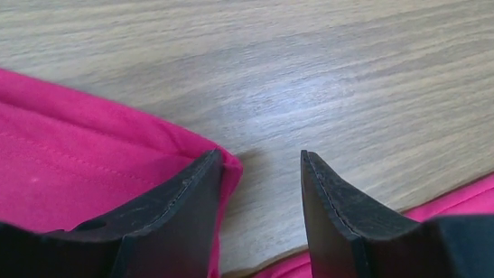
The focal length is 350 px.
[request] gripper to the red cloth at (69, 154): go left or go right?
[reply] Left.
